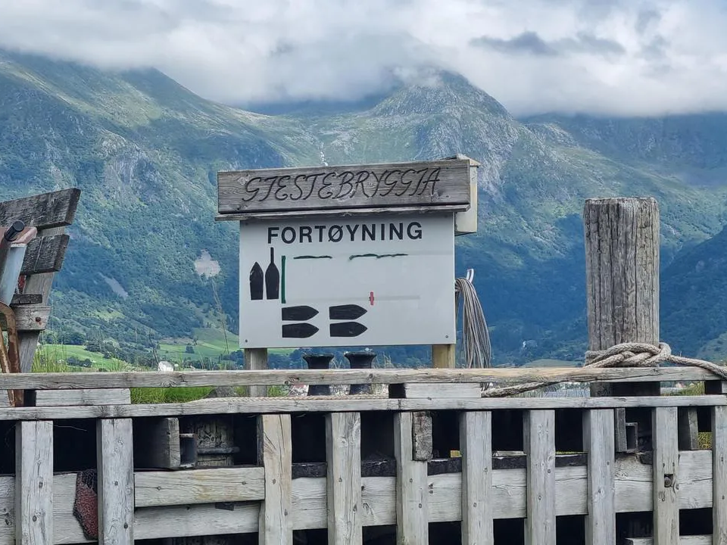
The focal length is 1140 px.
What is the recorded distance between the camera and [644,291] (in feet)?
22.2

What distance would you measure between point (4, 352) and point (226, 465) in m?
1.70

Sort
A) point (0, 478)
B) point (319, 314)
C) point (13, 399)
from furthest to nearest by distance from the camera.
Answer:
point (319, 314)
point (13, 399)
point (0, 478)

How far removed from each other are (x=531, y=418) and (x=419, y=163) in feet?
9.77

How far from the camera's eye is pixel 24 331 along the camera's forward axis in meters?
7.36

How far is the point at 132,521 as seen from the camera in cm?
552

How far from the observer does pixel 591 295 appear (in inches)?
274

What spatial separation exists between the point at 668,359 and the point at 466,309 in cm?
284

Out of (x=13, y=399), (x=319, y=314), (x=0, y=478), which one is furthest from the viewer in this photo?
(x=319, y=314)

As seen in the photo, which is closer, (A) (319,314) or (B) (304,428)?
(B) (304,428)

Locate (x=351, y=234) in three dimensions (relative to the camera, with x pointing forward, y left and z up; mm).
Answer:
(8652, 89, 291)

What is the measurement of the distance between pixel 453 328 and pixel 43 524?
13.0 ft

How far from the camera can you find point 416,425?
5980mm

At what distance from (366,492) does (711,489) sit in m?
2.10

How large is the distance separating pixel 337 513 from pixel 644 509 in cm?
185

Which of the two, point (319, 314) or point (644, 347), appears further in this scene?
point (319, 314)

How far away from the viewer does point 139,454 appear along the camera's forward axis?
5.85m

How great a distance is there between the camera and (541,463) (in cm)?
613

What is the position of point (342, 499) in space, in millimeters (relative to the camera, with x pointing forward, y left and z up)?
(5816, 106, -1164)

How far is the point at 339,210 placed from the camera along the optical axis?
28.0ft

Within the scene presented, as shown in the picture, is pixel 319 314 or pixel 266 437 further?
pixel 319 314

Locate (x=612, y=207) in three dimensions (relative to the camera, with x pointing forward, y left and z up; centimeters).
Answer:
(681, -150, 39)

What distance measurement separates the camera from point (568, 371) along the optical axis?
633 cm
